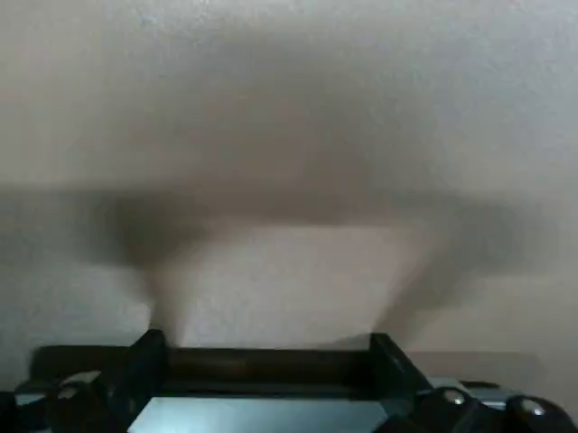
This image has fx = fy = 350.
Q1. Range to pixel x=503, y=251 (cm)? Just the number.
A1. 12.6

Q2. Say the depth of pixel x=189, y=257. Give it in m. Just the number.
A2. 0.132

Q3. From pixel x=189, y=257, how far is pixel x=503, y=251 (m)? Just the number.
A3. 0.116

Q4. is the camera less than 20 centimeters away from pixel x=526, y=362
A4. yes

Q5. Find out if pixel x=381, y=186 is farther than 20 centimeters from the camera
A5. no

